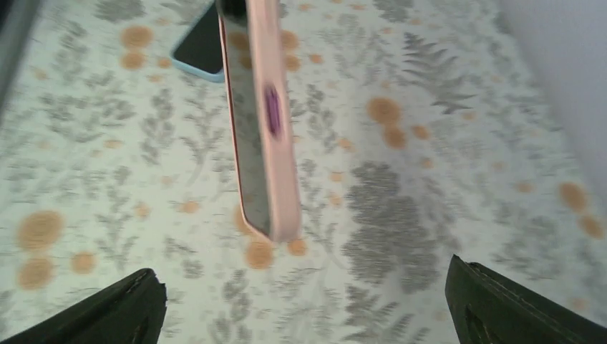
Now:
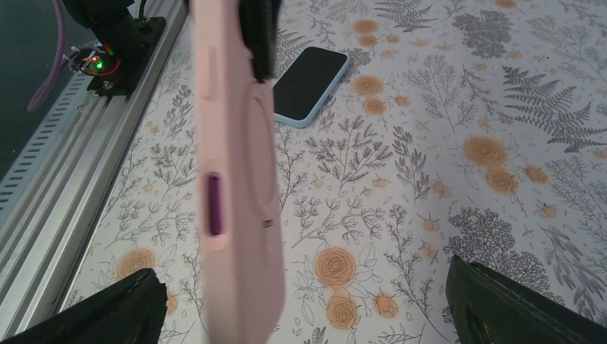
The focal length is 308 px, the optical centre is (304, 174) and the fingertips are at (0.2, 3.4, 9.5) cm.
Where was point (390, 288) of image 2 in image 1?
[301, 232]
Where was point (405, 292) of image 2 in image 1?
[314, 234]
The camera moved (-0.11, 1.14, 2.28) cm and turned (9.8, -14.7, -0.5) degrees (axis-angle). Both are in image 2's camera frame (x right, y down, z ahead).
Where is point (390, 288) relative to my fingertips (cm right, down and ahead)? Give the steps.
Same point in image 1: (301, 232)
Lens distortion: small
Corrected for the turn = (301, 232) rotated by (-9.8, 14.7, 0.5) degrees = (383, 292)
Disparity in x = 383 − 390 = -7 px, too small to triangulate
Estimated depth ≈ 27.9 cm
Right of the camera = (x − centre x) × depth ÷ focal length = (390 − 304) × 27.9 ÷ 308 = 7.8 cm
Down from the camera = (y − centre y) × depth ÷ focal length = (288 − 174) × 27.9 ÷ 308 = 10.3 cm
Offset = (right, down, depth) − fingertips = (7.8, 10.3, 27.9) − (0.2, 3.4, 9.5) = (7.6, 6.9, 18.4) cm
Between the fingers? no
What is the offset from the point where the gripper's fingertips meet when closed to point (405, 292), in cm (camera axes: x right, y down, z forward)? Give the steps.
Same point in image 1: (314, 234)
Lens distortion: small
Corrected for the turn = (314, 234) rotated by (-9.8, 14.7, 0.5) degrees = (398, 296)
Disparity in x = 398 − 405 = -7 px, too small to triangulate
Estimated depth ≈ 27.6 cm
Right of the camera = (x − centre x) × depth ÷ focal length = (405 − 304) × 27.6 ÷ 308 = 9.1 cm
Down from the camera = (y − centre y) × depth ÷ focal length = (292 − 174) × 27.6 ÷ 308 = 10.6 cm
Offset = (right, down, depth) − fingertips = (9.1, 10.6, 27.6) − (0.2, 3.4, 9.5) = (8.9, 7.2, 18.1) cm
Between the fingers? no
